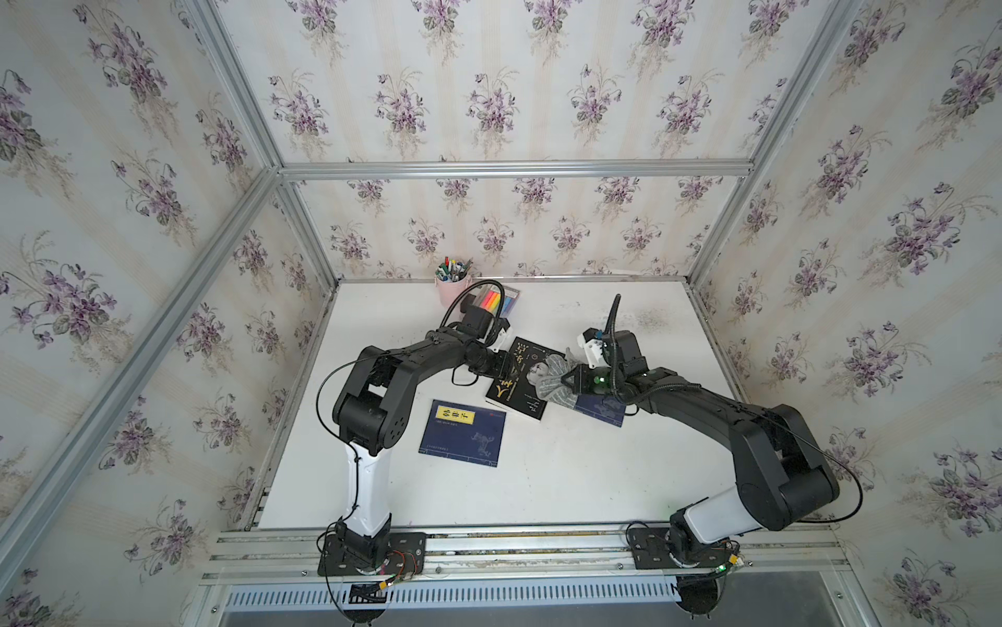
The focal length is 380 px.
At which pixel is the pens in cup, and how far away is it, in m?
(450, 271), 1.123 m
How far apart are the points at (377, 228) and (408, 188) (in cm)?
16.9
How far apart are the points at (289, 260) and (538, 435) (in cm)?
81.7
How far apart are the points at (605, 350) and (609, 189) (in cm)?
53.3
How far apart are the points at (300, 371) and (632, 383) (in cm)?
89.5
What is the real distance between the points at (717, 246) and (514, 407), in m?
0.790
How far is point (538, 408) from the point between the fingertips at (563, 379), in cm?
9.8
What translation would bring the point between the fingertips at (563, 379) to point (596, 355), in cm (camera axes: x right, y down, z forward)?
6.3, -6.5, -6.4
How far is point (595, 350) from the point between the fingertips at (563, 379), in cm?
11.5
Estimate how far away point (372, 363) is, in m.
0.556
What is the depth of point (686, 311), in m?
1.170
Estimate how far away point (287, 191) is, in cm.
98.9
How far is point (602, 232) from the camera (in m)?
1.178
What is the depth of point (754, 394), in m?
1.029
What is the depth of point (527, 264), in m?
1.259
